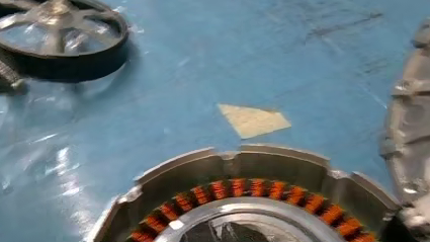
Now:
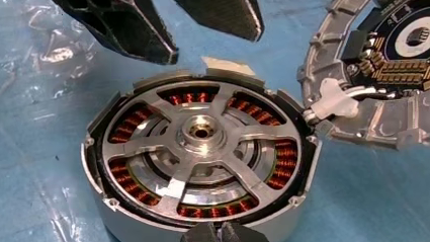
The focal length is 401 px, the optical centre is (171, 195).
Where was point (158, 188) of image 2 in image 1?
out of view
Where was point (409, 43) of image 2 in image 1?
out of view
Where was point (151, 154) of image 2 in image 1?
out of view
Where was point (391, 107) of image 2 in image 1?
out of view
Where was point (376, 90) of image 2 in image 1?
out of view
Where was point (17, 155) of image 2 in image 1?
out of view
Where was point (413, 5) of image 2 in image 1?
out of view
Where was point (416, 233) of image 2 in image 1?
out of view
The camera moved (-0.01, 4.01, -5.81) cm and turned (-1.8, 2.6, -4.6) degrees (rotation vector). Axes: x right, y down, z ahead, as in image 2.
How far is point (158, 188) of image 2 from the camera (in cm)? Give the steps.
In image 1: out of view, so can't triangulate
Depth: about 14.9 cm
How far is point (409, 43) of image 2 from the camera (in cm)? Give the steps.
In image 1: out of view, so can't triangulate
Depth: about 14.5 cm
